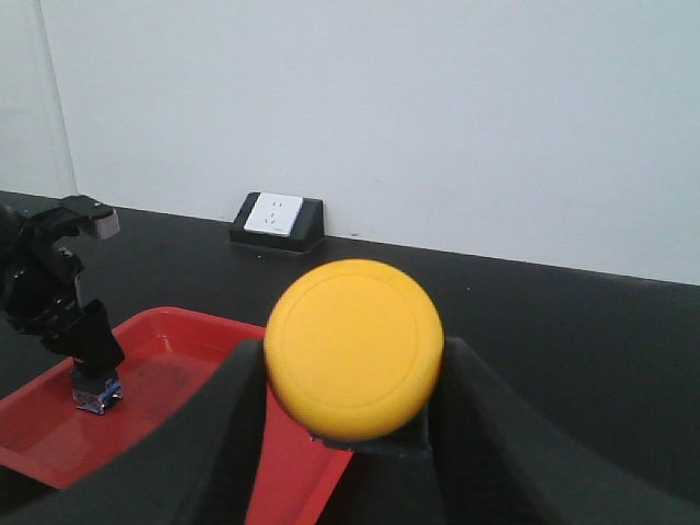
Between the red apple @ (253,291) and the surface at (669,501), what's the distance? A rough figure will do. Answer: not in the image
Locate a yellow-capped switch and estimate the distance from the camera (millimetres). Answer: (354,327), 110 millimetres
Give a pixel on the pale wall, and its distance along the optical axis in millimetres. Answer: (438,108), 838 millimetres
Range to the surface at (203,90)? A rough figure will do. Answer: 968 millimetres
